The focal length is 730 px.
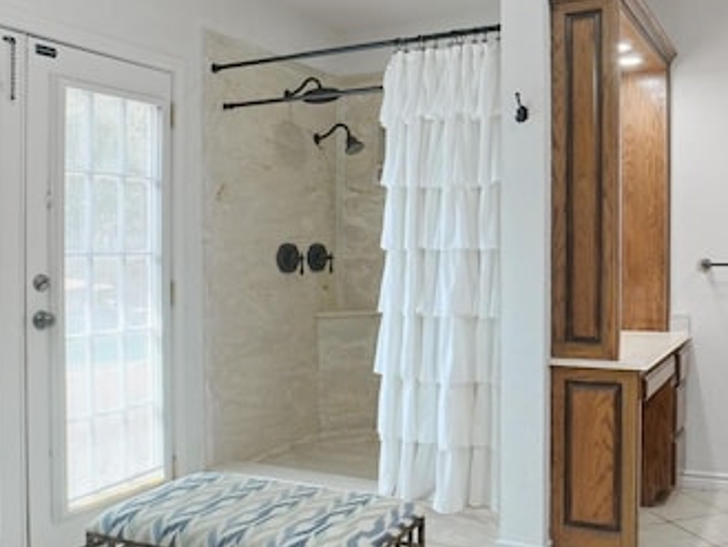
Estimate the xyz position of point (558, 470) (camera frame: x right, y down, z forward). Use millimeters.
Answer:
(738, 739, 2746)

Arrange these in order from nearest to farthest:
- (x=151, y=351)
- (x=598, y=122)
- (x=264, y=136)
(x=598, y=122) → (x=151, y=351) → (x=264, y=136)

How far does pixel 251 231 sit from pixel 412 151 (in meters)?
1.25

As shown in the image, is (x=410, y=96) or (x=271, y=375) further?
(x=271, y=375)

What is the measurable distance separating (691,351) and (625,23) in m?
1.73

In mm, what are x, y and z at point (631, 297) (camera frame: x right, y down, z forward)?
(1388, 124, 3705)

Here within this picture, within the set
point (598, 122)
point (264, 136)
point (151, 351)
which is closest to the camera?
point (598, 122)

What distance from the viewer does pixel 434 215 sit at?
3062 mm

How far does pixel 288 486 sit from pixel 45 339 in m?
1.23

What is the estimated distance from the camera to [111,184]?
3.14m

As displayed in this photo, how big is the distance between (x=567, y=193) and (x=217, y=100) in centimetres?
186

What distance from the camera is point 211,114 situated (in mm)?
3640

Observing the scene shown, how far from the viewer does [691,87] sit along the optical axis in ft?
11.8

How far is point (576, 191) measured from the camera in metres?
2.72

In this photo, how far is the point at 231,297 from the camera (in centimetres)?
384

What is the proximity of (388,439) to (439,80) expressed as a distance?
1550 millimetres

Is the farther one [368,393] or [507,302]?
[368,393]

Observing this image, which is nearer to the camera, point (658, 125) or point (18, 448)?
point (18, 448)

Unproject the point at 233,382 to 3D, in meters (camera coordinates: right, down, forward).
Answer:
(-0.66, 0.55, 3.87)

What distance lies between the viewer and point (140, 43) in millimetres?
3239

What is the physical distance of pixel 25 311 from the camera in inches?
110

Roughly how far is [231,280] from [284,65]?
50.3 inches

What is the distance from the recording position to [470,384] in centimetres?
300
